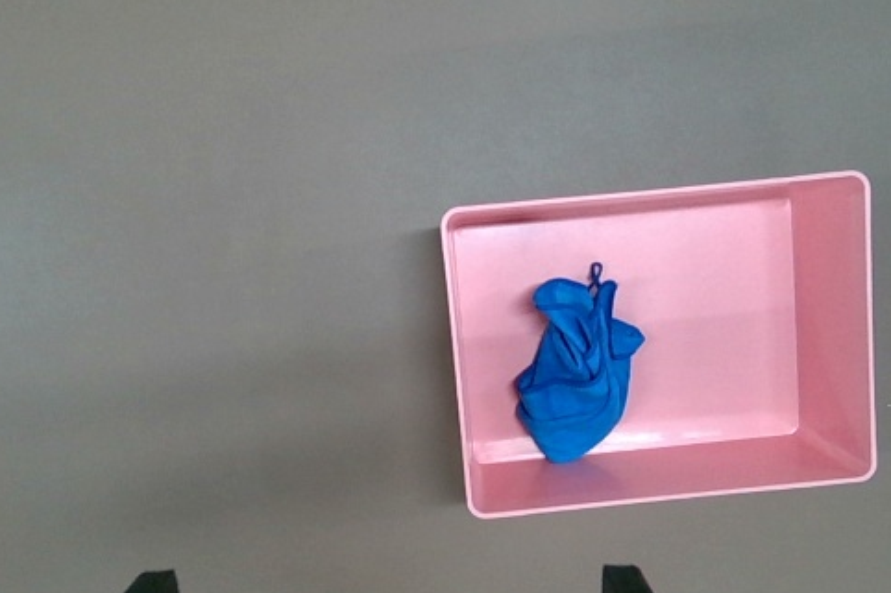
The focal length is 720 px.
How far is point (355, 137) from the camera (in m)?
0.619
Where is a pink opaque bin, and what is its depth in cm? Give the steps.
Location: (744, 276)
Endpoints: (455, 364), (871, 325)
Size in pixels = √((871 - 455)² + (364 - 325)²) = 418 px
Actual size ≈ 33.6 cm
Distance from the camera = focal length · actual size / size in pixels = 720 · 33.6 / 418 = 57.9 cm
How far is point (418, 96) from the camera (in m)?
0.615
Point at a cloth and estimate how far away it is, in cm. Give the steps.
Location: (575, 383)
Endpoints: (559, 463), (599, 265)
Size in pixels = √((599 - 559)² + (463 - 265)²) = 202 px
Actual size ≈ 18.0 cm
Distance from the camera = focal length · actual size / size in pixels = 720 · 18.0 / 202 = 64.2 cm
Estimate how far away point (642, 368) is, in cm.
64.4
